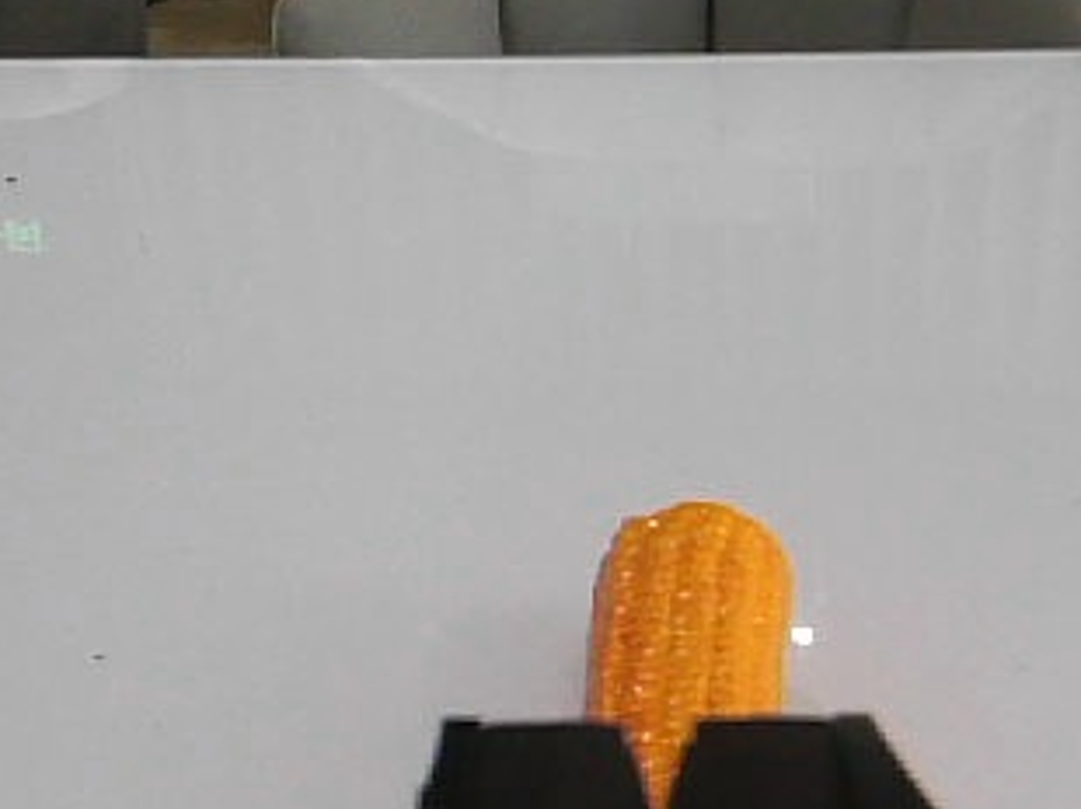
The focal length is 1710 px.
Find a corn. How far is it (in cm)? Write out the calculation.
Position in the image: (695, 618)
Endpoints: (592, 660), (790, 672)
Apparent size = √((790 − 592)² + (672 − 660)²) = 198 px
Real size ≈ 4.3 cm
Depth = focal length × real size ÷ apparent size = 1710 × 4.3 ÷ 198 = 37.1 cm
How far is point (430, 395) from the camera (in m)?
0.561
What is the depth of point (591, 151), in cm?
76.9
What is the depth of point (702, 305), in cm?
62.2
